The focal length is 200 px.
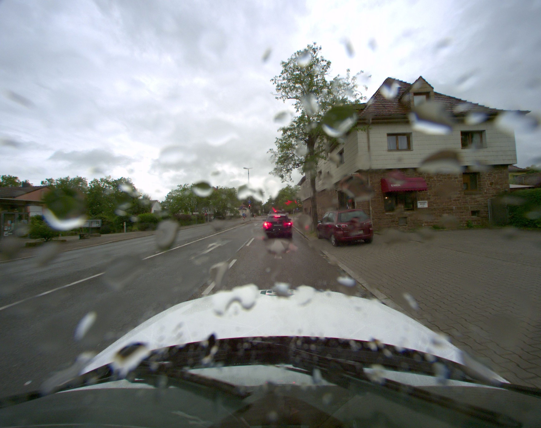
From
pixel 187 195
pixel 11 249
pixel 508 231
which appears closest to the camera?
pixel 508 231

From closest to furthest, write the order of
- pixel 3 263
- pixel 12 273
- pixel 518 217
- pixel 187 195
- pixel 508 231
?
pixel 12 273
pixel 3 263
pixel 508 231
pixel 518 217
pixel 187 195

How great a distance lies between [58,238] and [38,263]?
8608 millimetres

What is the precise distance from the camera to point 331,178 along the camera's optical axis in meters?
17.7

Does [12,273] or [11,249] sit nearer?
[12,273]

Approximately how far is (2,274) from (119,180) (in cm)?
6425

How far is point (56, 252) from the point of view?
34.6 ft

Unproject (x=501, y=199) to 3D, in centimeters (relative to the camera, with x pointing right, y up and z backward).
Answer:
(1327, 74, -1181)

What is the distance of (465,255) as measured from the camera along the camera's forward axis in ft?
18.2

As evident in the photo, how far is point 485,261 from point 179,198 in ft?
203

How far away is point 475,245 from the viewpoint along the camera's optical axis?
669 cm

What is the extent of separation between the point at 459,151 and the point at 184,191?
65.7 meters

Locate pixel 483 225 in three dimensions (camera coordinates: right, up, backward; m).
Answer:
(12.66, -0.76, -12.28)

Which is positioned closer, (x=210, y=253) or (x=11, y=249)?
(x=210, y=253)

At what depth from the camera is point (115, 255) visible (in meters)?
8.12

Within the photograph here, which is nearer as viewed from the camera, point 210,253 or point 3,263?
point 210,253

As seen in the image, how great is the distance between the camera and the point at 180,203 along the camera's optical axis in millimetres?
62111

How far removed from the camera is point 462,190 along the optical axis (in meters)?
12.6

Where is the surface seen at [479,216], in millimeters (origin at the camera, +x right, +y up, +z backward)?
(12776, -217, -12569)

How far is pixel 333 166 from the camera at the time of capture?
17.1 meters

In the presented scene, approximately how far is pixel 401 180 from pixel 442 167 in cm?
324

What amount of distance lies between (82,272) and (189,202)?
56012mm

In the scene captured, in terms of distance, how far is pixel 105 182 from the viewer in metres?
55.9
